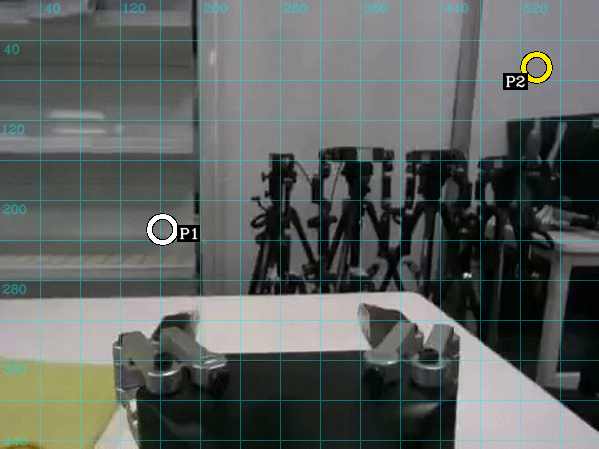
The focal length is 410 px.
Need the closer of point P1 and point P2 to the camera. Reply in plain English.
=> Checking point P1 against point P2, the one with less depth is point P1.
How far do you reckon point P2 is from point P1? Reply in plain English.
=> The Euclidean distance from point P2 to point P1 measures 1.77 meters.
